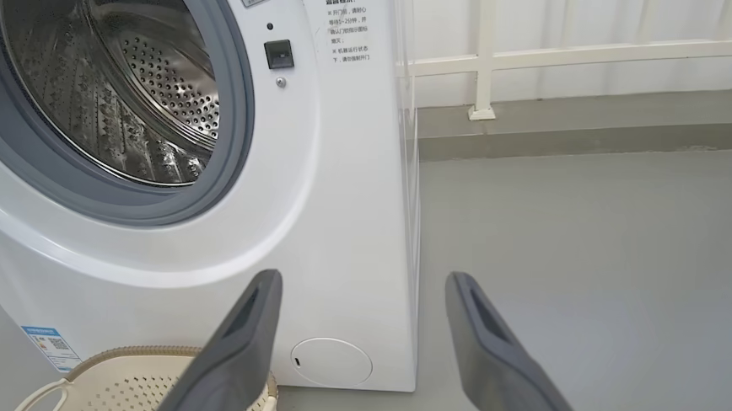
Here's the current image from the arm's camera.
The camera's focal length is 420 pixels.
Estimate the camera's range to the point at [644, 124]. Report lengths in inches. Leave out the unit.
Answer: 40.3
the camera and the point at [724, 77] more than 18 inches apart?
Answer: Yes.
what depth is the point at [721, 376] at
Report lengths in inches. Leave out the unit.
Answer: 20.3
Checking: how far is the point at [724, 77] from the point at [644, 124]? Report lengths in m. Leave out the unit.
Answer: 0.310
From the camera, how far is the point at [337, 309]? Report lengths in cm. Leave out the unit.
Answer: 45.0
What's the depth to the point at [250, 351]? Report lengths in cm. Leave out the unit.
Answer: 7.0
